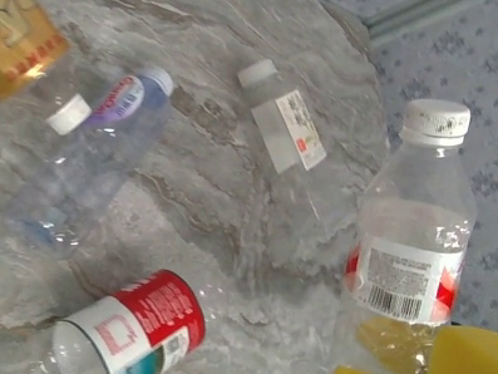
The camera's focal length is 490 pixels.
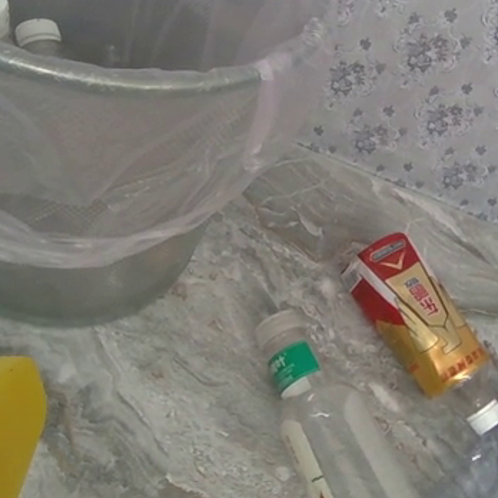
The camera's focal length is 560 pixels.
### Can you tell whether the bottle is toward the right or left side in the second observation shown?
right

